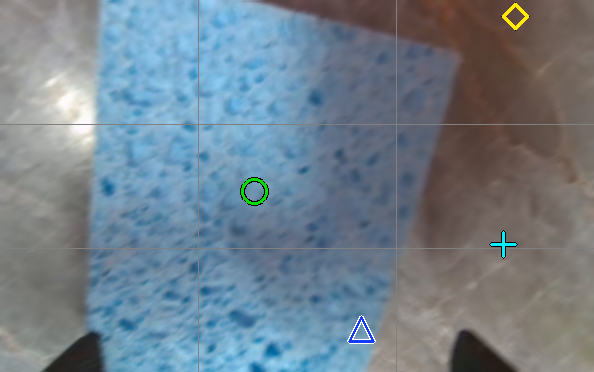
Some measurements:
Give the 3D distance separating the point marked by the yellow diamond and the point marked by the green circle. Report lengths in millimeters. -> About 81 mm.
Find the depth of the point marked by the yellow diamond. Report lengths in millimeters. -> The point marked by the yellow diamond sits about 95 mm away.
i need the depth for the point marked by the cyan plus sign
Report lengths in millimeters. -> 123 mm or so.
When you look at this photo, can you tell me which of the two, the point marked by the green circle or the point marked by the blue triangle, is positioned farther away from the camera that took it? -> The point marked by the blue triangle is farther.
